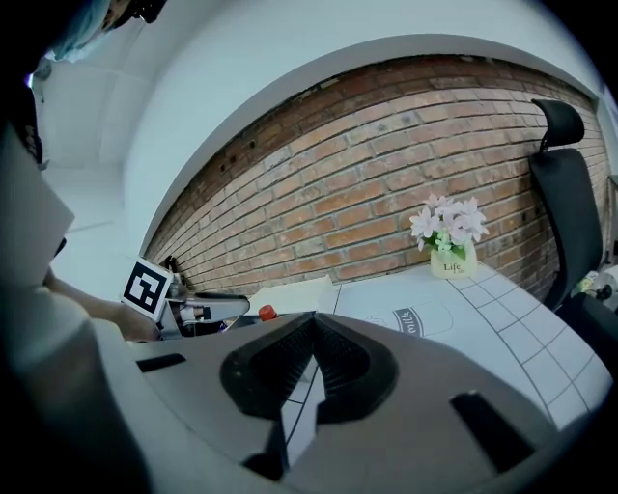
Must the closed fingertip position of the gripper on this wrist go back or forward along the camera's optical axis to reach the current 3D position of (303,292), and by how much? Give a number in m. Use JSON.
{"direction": "forward", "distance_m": 0.260}

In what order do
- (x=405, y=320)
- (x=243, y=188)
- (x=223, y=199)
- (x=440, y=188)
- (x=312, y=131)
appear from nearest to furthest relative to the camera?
(x=405, y=320)
(x=440, y=188)
(x=312, y=131)
(x=243, y=188)
(x=223, y=199)

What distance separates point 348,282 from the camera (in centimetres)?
49.7

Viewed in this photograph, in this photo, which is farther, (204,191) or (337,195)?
(204,191)

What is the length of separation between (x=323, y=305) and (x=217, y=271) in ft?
2.339

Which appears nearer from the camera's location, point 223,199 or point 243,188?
point 243,188

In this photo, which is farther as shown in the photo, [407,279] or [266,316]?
[407,279]

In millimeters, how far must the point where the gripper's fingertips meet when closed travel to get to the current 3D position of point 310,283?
306

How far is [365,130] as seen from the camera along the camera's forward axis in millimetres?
368

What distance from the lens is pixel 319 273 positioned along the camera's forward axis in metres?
0.529

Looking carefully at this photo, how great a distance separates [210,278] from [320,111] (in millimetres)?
1029

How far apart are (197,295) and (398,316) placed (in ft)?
1.263

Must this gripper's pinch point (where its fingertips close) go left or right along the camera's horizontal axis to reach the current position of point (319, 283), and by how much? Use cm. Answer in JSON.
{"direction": "right", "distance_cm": 3.1}

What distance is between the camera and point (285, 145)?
46.3cm

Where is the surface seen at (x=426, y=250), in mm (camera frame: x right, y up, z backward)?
(361, -19, -384)

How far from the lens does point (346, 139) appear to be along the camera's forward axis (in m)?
0.395

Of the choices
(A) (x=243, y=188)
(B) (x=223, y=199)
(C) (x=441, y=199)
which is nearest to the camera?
(C) (x=441, y=199)

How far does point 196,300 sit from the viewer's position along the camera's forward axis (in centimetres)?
16.8

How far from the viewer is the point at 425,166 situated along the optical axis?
33.4 centimetres

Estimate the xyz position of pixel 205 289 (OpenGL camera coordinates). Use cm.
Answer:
(-73.5, -32.0, -86.9)

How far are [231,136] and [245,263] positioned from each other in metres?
0.561

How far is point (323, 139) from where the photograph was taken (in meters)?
0.417

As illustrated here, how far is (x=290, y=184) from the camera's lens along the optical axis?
0.491 metres

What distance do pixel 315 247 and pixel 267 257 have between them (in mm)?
216

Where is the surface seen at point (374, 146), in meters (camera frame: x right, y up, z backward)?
(0.193, 0.298, -0.372)

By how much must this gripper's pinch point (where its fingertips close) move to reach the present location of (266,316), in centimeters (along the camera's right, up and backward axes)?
(-7.7, -8.6, -14.9)

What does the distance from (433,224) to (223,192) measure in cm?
78.1
